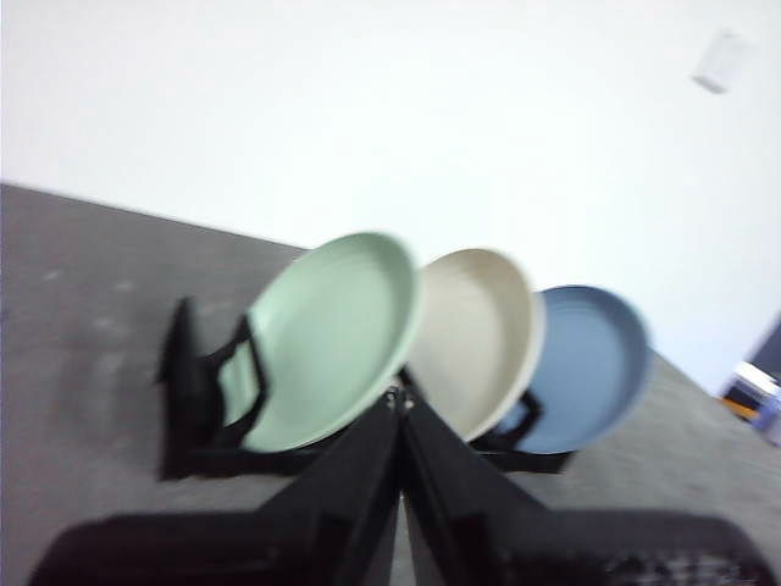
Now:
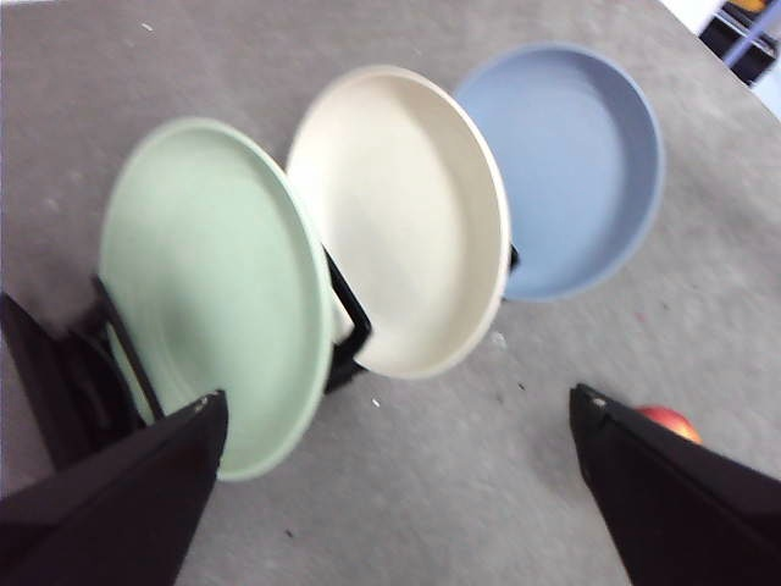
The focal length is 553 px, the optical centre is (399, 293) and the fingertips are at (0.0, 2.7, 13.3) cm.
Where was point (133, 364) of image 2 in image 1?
[255, 363]
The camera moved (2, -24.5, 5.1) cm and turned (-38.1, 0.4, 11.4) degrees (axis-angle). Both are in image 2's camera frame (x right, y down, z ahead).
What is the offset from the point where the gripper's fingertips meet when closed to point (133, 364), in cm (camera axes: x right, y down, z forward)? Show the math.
Same point in image 1: (255, 363)
Lens distortion: small
Without the rotation = (255, 363) rotated by (38.1, -0.4, -11.4) degrees = (209, 0)
Parallax in y = 0 - 364 = -364 px
Pixels from centre = 0 - 293 = -293 px
Depth = (focal length * move down - pixels from centre * move ahead) / parallax = (553 * (-24.5) - (-293) * 5.1) / (-364) = (-13548.5 - (-1494.3)) / (-364) = -12054.2 / (-364) = 33.1 cm
Right of the camera = (x - centre x) * depth / focal length = (133 - 399) * 33.1 / 553 = -15.9 cm
Down from the camera = (y - centre y) * depth / focal length = (364 - 293) * 33.1 / 553 = 4.2 cm
Offset = (right, down, depth) - fingertips = (-15.9, 4.2, 33.1) - (0.0, 2.7, 13.3) = (-15.9, 1.5, 19.8) cm
Between the fingers? no
